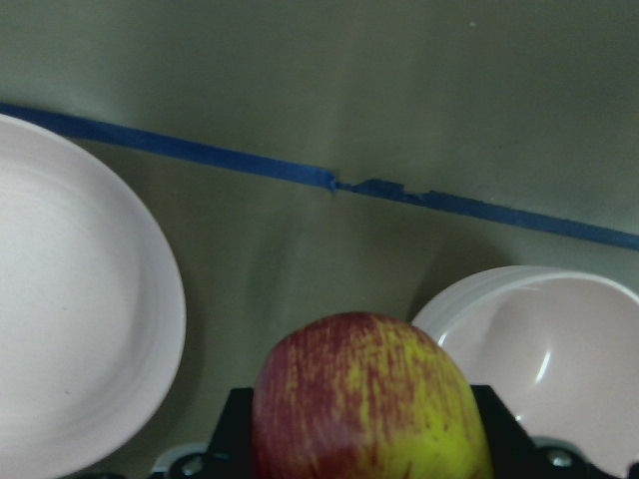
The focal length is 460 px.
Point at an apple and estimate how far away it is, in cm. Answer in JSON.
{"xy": [360, 398], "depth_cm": 11.5}
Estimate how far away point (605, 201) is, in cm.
28.3
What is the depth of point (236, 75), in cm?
23.4
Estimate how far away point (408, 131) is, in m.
0.254
